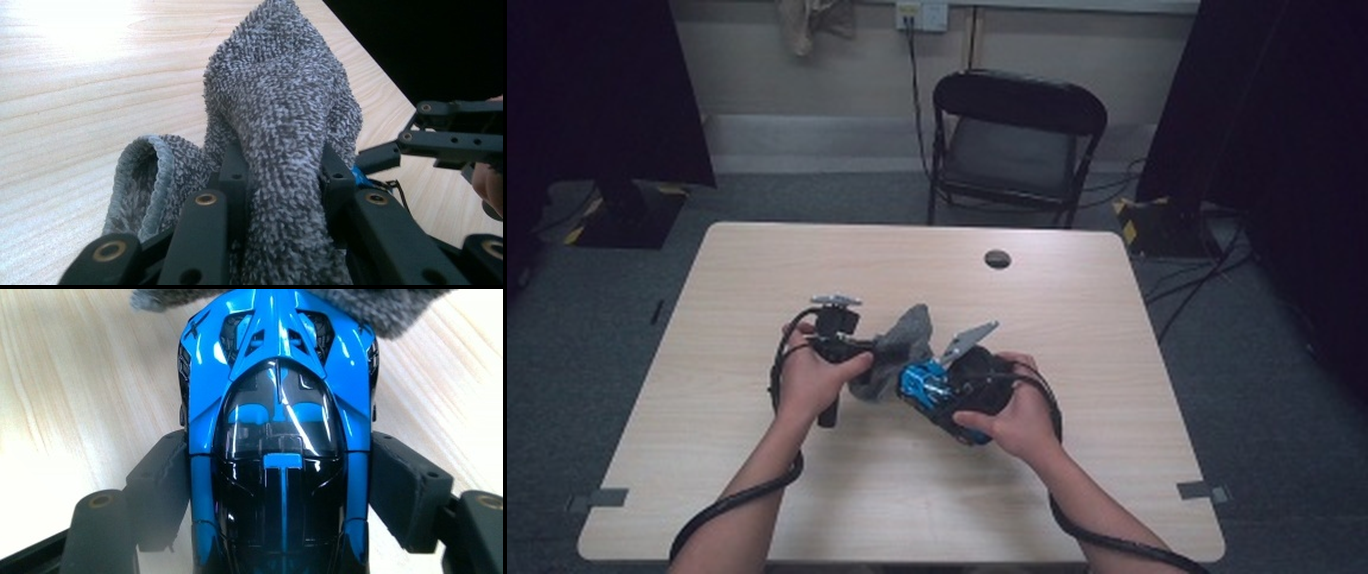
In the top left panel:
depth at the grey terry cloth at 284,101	8.4 cm
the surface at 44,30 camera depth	17.3 cm
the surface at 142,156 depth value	10.7 cm
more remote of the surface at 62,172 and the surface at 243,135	the surface at 62,172
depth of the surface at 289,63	9.5 cm
